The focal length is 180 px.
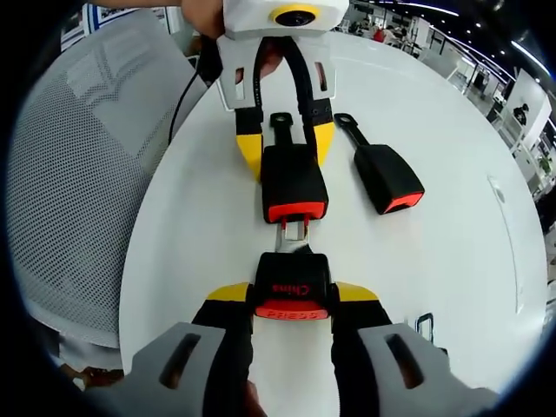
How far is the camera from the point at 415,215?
0.166 m

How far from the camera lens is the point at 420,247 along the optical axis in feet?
0.485

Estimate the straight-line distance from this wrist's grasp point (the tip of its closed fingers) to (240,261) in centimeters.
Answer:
4.6

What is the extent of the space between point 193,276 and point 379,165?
19.6 cm

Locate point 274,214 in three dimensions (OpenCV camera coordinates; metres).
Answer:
(-0.007, 0.005, 0.141)

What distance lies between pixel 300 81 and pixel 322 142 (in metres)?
0.062

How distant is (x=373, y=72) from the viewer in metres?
0.389

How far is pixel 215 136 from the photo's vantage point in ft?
0.710

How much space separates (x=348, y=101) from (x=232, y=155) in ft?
0.760

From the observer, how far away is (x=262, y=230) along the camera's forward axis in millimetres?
154

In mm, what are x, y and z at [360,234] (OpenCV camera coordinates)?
(69, 24, 154)

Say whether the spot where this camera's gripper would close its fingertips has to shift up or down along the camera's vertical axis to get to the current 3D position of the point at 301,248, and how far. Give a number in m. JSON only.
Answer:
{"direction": "up", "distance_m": 0.030}

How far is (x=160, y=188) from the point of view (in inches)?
6.84

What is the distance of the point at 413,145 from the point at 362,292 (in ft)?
0.842

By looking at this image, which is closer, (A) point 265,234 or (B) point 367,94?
(A) point 265,234

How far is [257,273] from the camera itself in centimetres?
11.6

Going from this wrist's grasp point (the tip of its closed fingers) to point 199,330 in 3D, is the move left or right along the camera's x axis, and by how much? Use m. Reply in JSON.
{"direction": "left", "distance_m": 0.039}

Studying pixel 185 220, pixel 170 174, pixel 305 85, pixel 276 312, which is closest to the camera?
pixel 276 312

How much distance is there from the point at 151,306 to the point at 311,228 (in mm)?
162

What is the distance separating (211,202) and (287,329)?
130 millimetres

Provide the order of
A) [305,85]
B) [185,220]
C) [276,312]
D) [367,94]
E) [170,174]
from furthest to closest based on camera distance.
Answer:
[367,94]
[170,174]
[185,220]
[305,85]
[276,312]

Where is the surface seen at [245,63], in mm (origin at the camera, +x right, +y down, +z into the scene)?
(-30, -110, 106)

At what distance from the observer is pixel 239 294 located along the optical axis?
91 millimetres

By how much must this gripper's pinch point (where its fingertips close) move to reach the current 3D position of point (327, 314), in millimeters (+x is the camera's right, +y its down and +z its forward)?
(23, 6, -24)

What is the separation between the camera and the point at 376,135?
0.230 m

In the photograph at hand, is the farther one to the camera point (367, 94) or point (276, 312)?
point (367, 94)

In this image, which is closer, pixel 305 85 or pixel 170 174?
pixel 305 85
